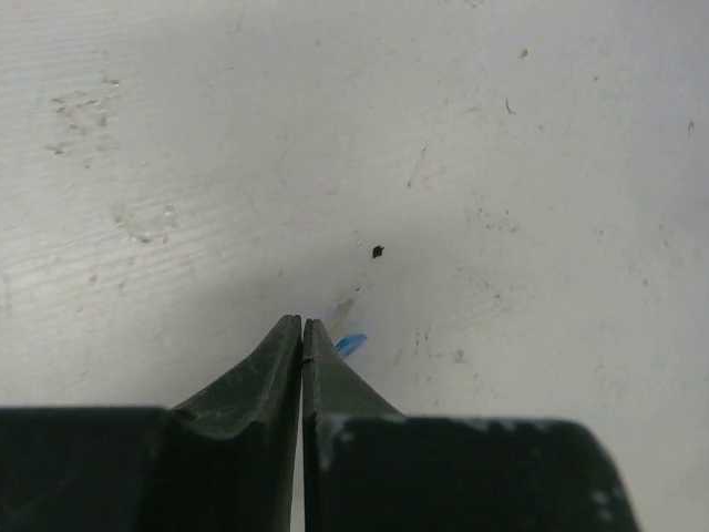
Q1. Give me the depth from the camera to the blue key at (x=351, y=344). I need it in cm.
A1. about 20.8 centimetres

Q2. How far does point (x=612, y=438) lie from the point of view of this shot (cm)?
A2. about 24.7 centimetres

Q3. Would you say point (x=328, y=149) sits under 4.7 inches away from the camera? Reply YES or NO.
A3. NO

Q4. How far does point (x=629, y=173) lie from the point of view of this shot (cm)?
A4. about 25.7 centimetres

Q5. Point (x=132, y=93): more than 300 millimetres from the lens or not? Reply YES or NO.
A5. NO

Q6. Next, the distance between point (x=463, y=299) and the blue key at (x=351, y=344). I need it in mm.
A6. about 57 millimetres

